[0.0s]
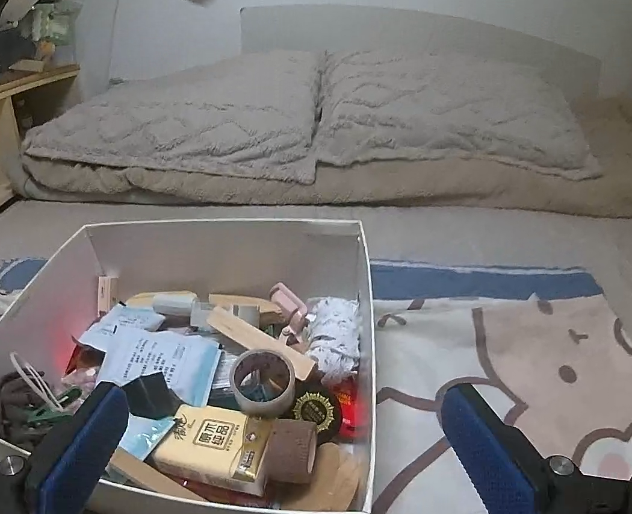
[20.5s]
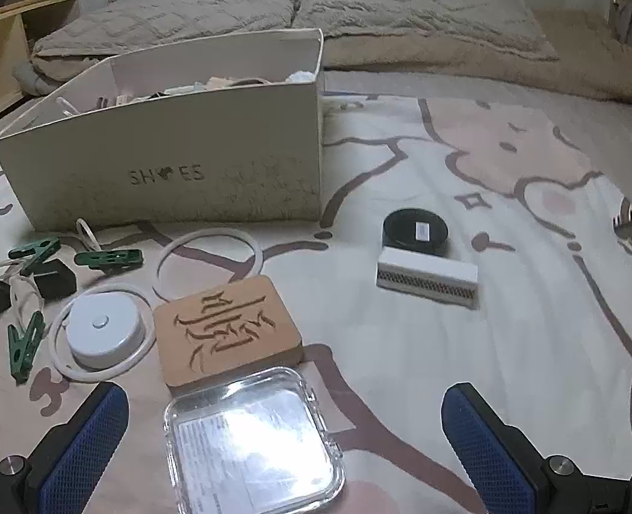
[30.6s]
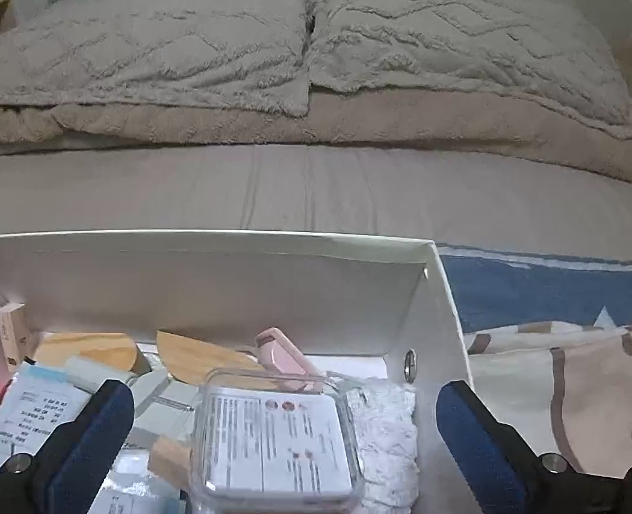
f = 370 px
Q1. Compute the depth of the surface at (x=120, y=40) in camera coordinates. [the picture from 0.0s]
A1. About 886mm from the camera.

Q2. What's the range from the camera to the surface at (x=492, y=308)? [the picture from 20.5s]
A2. 216mm, roughly.

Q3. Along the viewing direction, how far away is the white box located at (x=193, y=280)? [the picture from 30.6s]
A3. Somewhere near 194mm.

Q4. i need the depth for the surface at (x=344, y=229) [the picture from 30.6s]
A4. 377mm.

